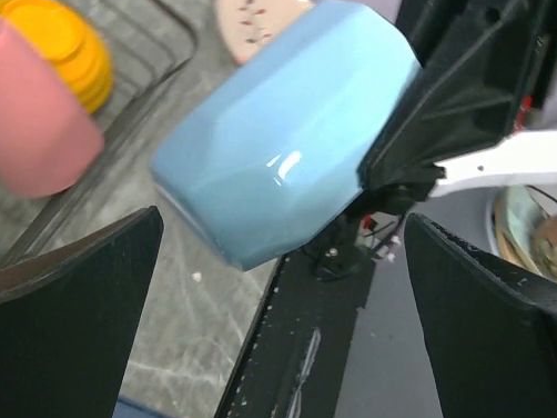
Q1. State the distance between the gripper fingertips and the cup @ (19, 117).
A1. 8.2 in

